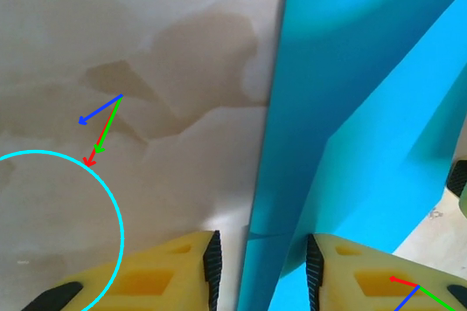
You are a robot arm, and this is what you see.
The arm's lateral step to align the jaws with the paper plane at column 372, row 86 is 3.2 centimetres right.
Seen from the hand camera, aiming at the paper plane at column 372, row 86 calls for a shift up.
